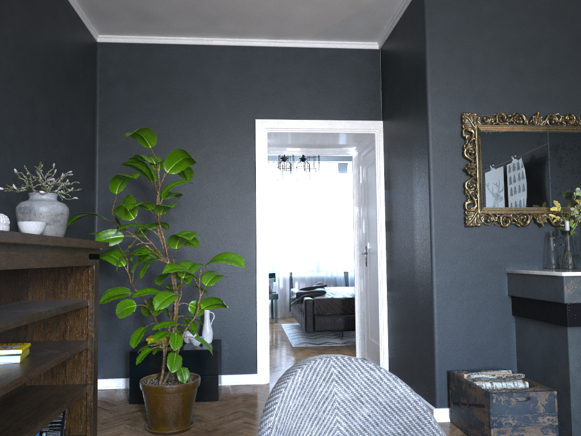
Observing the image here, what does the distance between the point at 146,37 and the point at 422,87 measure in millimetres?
2436

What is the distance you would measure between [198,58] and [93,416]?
3024mm

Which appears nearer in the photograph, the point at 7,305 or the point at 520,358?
the point at 7,305

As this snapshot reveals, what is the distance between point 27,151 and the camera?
2.95m

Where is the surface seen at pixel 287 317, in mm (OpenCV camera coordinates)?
(-55, 1601, 8856)

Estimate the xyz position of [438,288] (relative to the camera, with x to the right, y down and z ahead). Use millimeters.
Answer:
(976, 410, 3321)

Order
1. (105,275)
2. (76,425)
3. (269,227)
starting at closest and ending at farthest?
(76,425) < (105,275) < (269,227)

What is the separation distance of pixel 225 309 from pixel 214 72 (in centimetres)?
207

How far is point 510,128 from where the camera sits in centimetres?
340

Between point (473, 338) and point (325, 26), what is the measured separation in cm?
274

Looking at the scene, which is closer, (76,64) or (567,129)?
(567,129)

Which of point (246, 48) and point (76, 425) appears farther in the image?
point (246, 48)

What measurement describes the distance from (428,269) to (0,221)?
8.29ft

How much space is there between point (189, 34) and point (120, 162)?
1.25 metres

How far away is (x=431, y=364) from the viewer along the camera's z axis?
3351 millimetres

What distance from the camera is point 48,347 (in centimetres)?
264

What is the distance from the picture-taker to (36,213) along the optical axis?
95.5 inches

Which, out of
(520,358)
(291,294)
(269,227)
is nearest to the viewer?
(520,358)

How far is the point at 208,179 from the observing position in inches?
172

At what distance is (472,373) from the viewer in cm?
307

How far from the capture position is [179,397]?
3064 mm

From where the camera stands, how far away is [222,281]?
14.2 feet

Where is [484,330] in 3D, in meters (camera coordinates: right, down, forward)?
(1.28, 0.69, 3.33)
